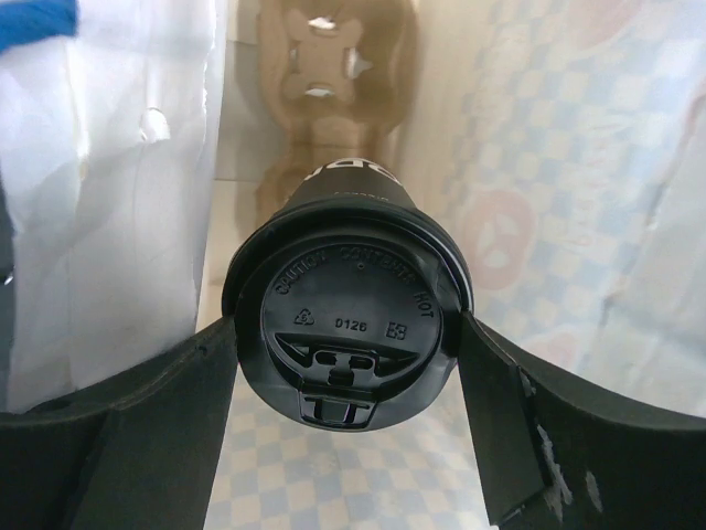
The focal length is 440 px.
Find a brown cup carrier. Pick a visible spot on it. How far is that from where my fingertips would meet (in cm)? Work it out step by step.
Where the fingertips would meet: at (349, 325), depth ≈ 14.9 cm
Brown cup carrier: at (337, 60), depth ≈ 31.6 cm
Forward = object depth - fingertip depth = 31.6 - 14.9 = 16.7 cm
Right of the fingertips ≈ -1.1 cm
Down from the fingertips ≈ -17.2 cm
Total distance = sqrt(forward^2 + right^2 + down^2) = sqrt(16.7^2 + (-1.1)^2 + (-17.2)^2) = 24.0 cm
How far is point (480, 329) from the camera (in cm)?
12.9
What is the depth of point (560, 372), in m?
0.10
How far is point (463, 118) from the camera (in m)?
0.37
